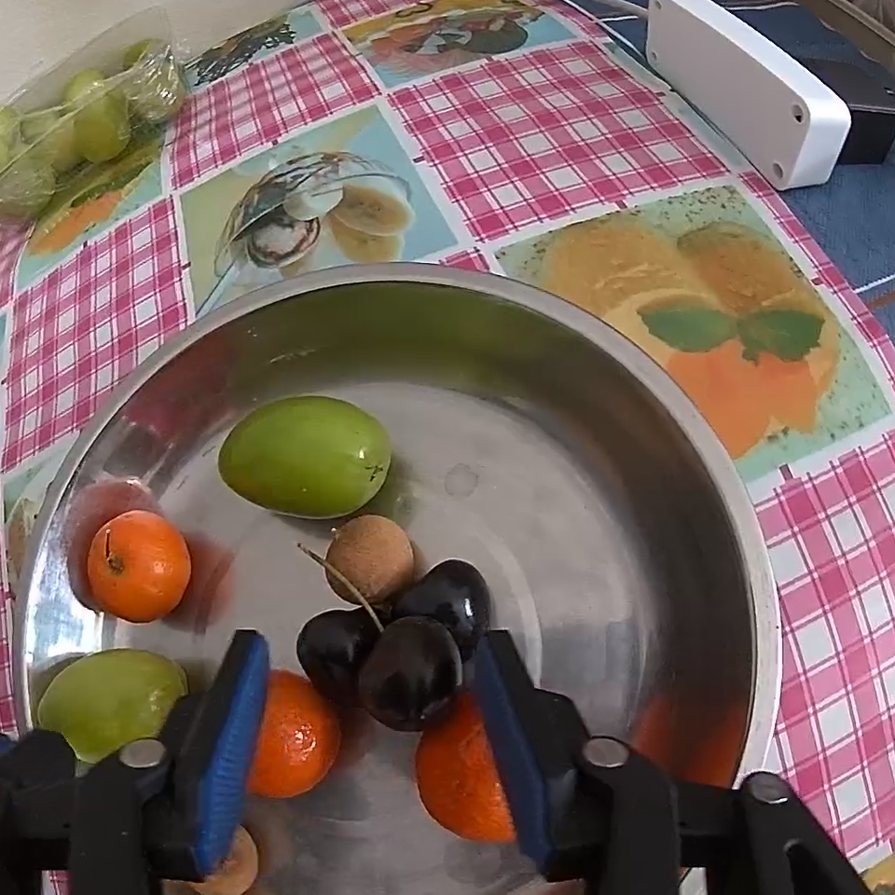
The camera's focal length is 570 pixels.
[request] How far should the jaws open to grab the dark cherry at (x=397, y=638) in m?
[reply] 0.023 metres
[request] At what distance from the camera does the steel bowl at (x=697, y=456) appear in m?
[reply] 0.125 metres
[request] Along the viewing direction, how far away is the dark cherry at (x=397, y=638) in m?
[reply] 0.131 metres
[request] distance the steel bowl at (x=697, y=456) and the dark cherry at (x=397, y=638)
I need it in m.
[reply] 0.087 metres
